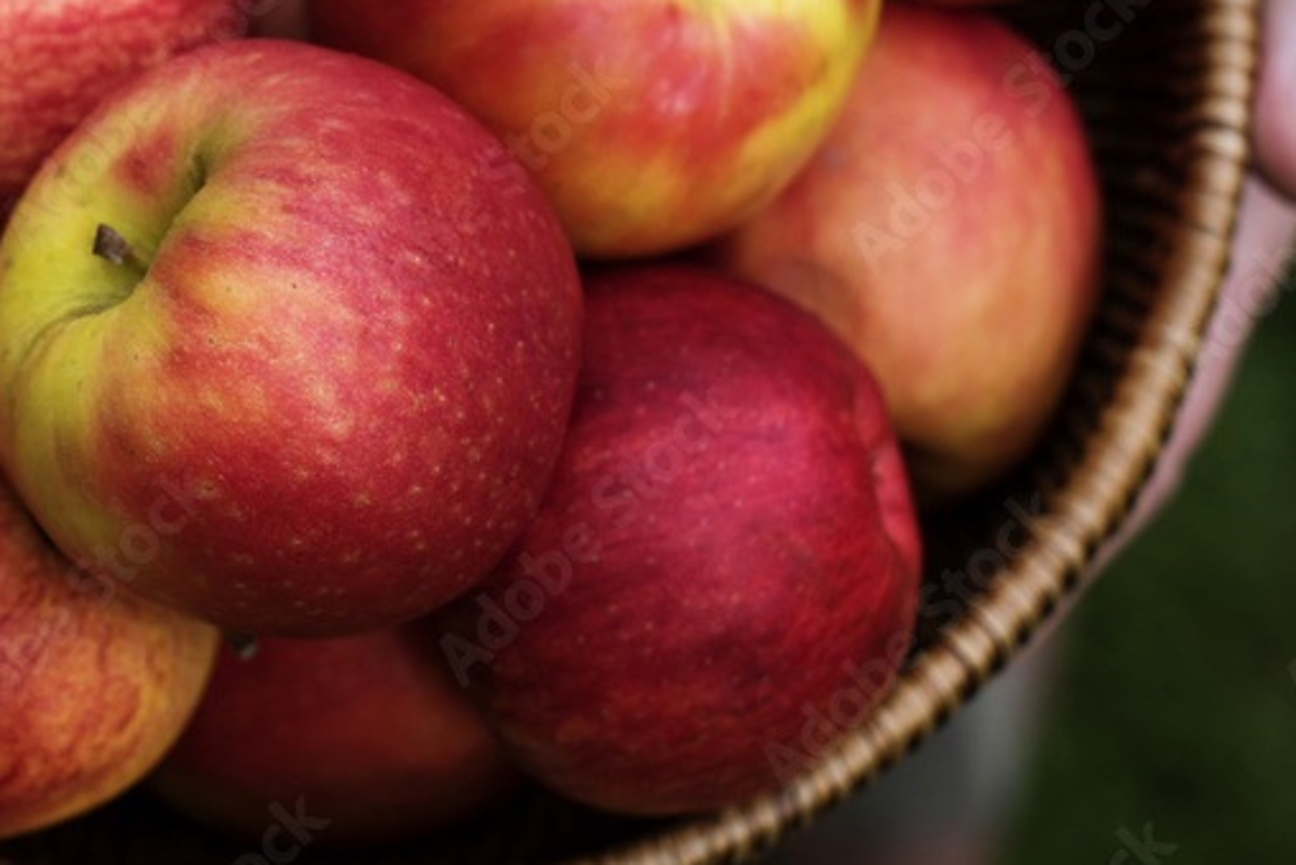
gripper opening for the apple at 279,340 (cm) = 7.3
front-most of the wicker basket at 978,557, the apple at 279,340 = apple
